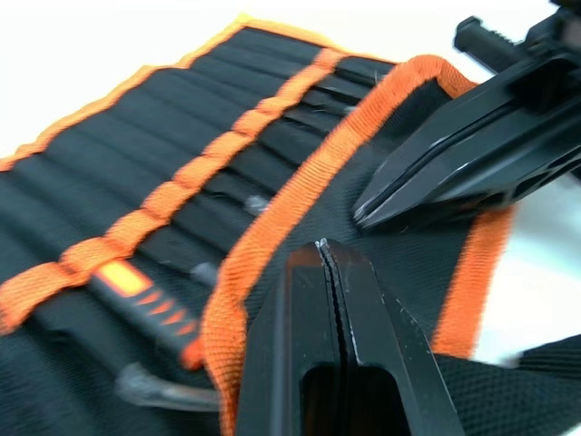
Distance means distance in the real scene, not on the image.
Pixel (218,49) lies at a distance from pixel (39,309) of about 15 cm.
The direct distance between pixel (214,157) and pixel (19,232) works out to 6 cm.
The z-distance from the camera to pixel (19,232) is 11 cm.
